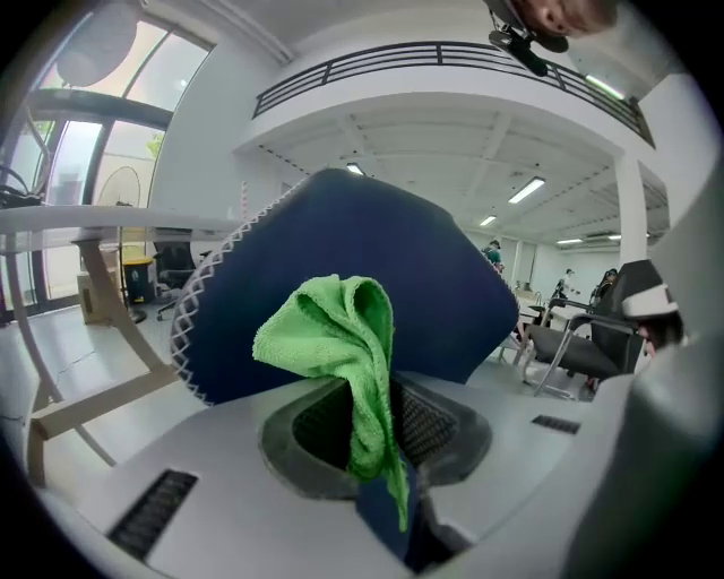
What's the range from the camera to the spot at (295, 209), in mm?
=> 150 millimeters
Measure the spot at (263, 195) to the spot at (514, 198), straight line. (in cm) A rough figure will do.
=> 508 centimeters
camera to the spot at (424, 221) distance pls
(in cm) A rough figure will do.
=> 24 centimeters
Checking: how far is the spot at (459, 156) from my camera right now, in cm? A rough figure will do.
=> 218 centimeters
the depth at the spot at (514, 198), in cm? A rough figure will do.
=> 252 centimeters
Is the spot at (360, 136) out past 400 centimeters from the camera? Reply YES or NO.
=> NO
